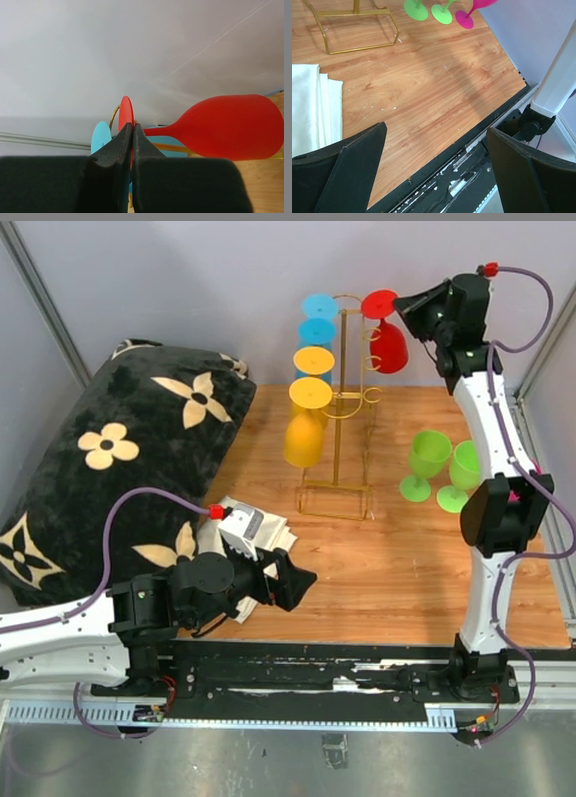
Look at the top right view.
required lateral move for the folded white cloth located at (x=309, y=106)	Left.
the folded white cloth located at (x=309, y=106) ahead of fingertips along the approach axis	96 millimetres.
